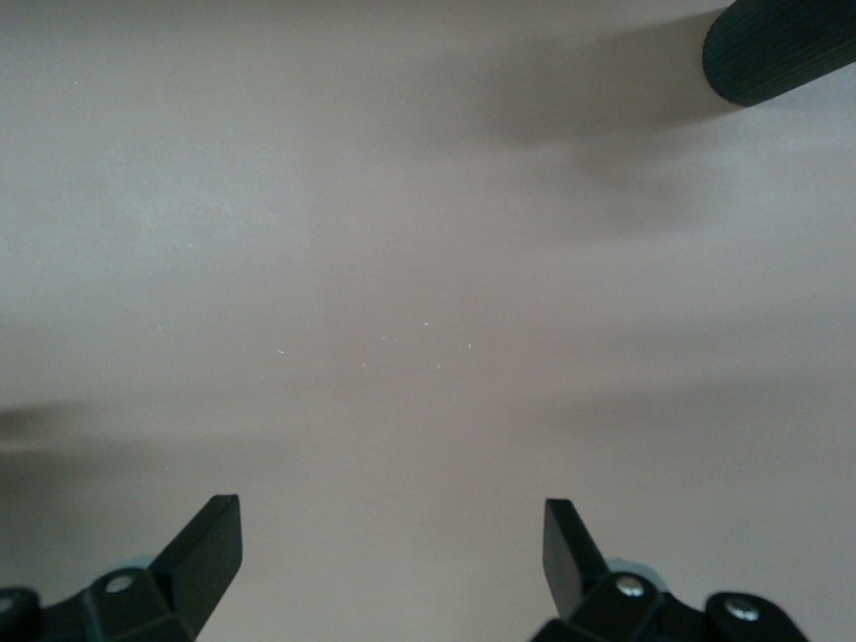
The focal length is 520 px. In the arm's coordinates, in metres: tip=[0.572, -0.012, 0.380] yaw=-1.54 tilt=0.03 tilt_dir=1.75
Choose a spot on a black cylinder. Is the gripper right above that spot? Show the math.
Black cylinder: pixel (768, 47)
Spot straight below the gripper: (426, 337)
Error right in the image ≈ 0.261 m
Error up in the image ≈ 0.233 m
Image right, in the arm's axes = (cos(yaw), sin(yaw)) = (cos(-1.54), sin(-1.54)) = (0.031, -1.000)
Image up, in the arm's axes = (-sin(yaw), cos(yaw)) = (1.000, 0.031)
Move = error right · image right + error up · image up = 0.261 · (0.031, -1.000) + 0.233 · (1.000, 0.031) = (0.241, -0.254) m
Target = tip + move = (0.572, -0.012) + (0.241, -0.254) = (0.813, -0.266) m
Length of the move = √(0.241² + (-0.254)²) = 0.350 m
Lined up (within 0.02 m)? 0.350 ≥ 0.02, so no
